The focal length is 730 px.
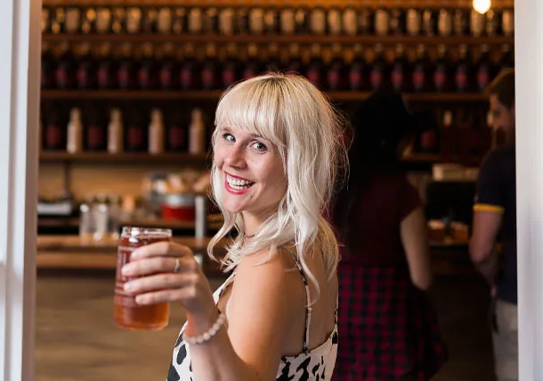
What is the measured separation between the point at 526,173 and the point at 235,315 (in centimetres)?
77

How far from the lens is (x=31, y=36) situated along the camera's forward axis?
1.60 m

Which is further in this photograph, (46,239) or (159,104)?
(159,104)

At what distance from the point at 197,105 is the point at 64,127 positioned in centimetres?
99

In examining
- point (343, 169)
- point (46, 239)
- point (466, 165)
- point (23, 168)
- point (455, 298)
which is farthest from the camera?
point (466, 165)

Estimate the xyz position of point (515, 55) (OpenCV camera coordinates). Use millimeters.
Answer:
(538, -297, 1608)

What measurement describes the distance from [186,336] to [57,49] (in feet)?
15.9

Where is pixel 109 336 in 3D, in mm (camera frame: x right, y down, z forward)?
(-688, 620, 3098)

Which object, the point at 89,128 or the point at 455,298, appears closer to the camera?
the point at 455,298

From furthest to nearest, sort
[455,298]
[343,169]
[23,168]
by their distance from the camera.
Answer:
[455,298] → [343,169] → [23,168]

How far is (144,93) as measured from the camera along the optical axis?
515cm

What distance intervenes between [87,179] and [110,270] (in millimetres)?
2436

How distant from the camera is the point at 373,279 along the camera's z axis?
2.40 m

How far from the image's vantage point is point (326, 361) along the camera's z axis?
1.36m

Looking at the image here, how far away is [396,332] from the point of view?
241 cm

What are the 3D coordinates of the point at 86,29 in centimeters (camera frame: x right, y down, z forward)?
(-133, -115, 526)

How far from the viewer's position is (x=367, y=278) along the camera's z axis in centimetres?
240

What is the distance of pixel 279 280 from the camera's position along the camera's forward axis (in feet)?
3.91

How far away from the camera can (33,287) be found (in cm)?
162

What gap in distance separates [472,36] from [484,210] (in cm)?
280

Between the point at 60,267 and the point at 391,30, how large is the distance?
9.52ft

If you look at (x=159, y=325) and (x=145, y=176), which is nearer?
(x=159, y=325)

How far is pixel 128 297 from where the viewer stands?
3.33 ft
